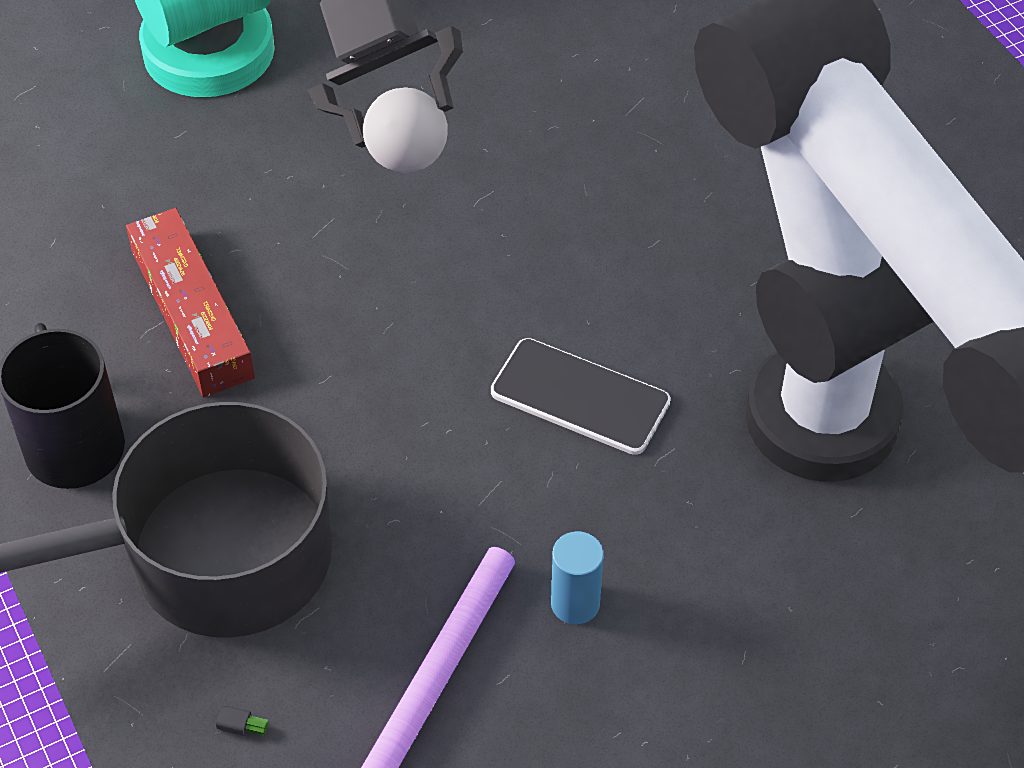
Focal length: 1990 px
**Question:** What's the spatial distance between the box at (190, 302) and the mug at (70, 431) (m)? Just the number.
**Answer:** 0.19

**Question:** Taking depth into account, what's the distance between the cylinder at (576, 577) and the surface at (605, 419) (m)? Just the number.
**Answer:** 0.21

**Question:** how much further is the surface at (686, 235) than the cylinder at (576, 577) from the cam
I need it in m. Just the number.
**Answer:** 0.31

**Question:** What's the camera's distance to the pot at (212, 520) (m)? Just the number.
**Answer:** 1.67

**Question:** From the camera's viewpoint, is the surface at (941, 148) closer in than the surface at (89, 432)?
**Answer:** No

